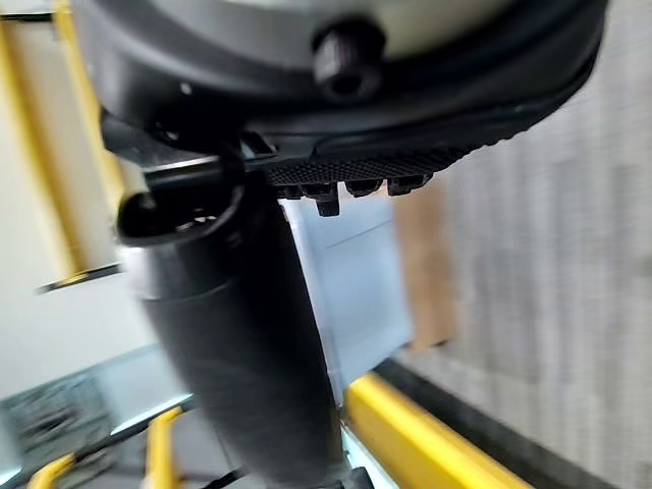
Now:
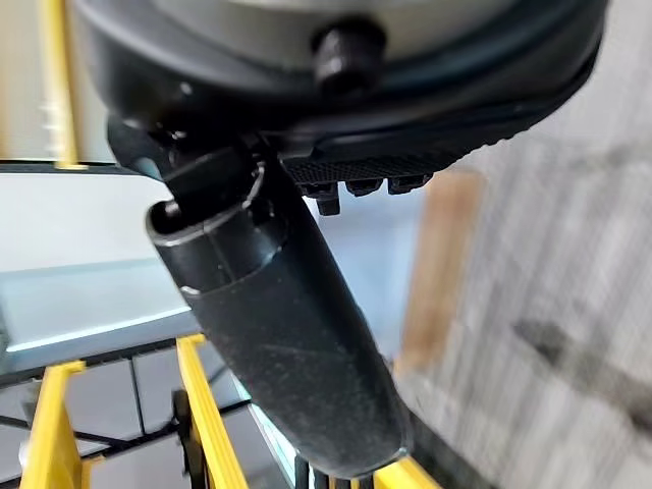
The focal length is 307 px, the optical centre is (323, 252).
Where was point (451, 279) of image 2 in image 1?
[441, 266]
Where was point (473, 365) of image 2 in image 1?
[483, 334]
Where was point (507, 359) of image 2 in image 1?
[503, 319]
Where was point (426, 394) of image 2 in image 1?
[460, 375]
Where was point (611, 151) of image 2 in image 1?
hidden
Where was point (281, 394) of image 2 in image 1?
on the gripper
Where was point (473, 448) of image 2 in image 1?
[510, 411]
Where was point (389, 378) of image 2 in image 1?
on the gripper
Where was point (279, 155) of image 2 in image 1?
on the gripper
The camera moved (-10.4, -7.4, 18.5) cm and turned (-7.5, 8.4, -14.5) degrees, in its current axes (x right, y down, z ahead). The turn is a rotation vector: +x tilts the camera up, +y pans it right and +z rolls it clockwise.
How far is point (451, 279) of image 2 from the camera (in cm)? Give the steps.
In image 1: (441, 266)
Lens distortion: small
Without the rotation = (441, 266) rotated by (7.5, -8.4, 14.5) degrees = (390, 249)
Shift in x = 390 − 451 = -61 px
Pixels from centre = 390 − 323 = 67 px
Depth = (focal length × move right − pixels from centre × move ahead) / shift = (307 × (-10.4) − 67 × 18.5) / (-61) = (-3192.8 − 1239.5) / (-61) = -4432.3 / (-61) = 72.7 cm
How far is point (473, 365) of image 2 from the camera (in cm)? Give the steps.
In image 1: (483, 334)
Lens distortion: small
Without the rotation = (483, 334) rotated by (7.5, -8.4, 14.5) degrees = (408, 318)
Shift in x = 408 − 473 = -65 px
Pixels from centre = 408 − 323 = 85 px
Depth = (focal length × move right − pixels from centre × move ahead) / shift = (307 × (-10.4) − 85 × 18.5) / (-65) = (-3192.8 − 1572.5) / (-65) = -4765.3 / (-65) = 73.3 cm
